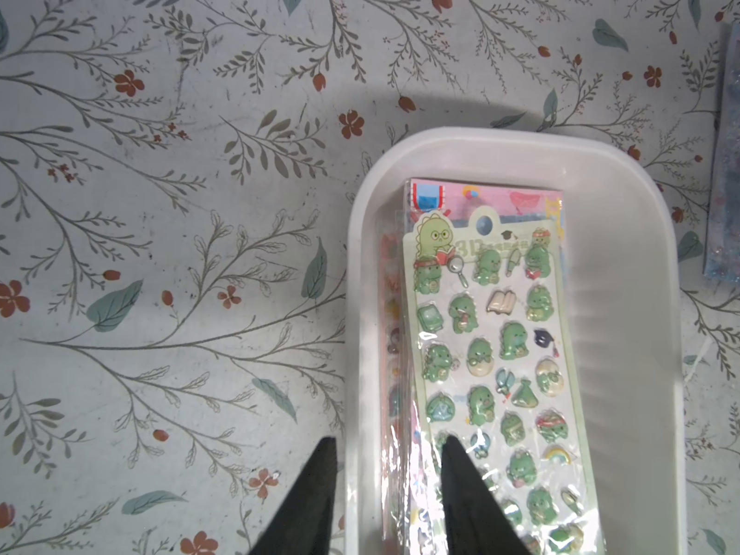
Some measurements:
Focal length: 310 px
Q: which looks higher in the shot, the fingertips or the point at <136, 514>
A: The fingertips are higher in the shot.
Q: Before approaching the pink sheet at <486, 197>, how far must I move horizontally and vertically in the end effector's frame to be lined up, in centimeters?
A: The gripper should go 5.5 centimeters right and 4.7 centimeters up.
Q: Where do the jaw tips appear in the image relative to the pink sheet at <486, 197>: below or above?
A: In the image, the jaw tips are below the pink sheet at <486, 197>.
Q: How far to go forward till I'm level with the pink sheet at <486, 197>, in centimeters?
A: Approx. 10.9 centimeters.
